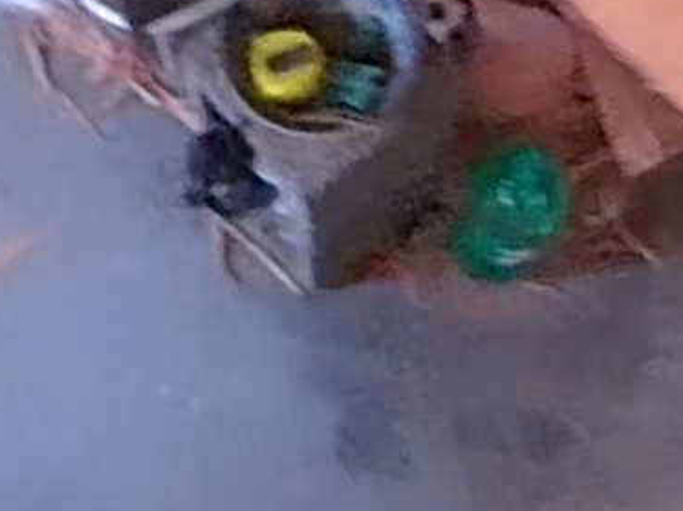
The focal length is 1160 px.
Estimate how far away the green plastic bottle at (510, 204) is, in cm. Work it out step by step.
Edges: (507, 144), (506, 281)
Real size ≈ 15.0 cm
Size in pixels = √((507 - 506)² + (281 - 144)²) = 137 px
Distance = focal length × real size / size in pixels = 1160 × 15.0 / 137 = 127.0 cm
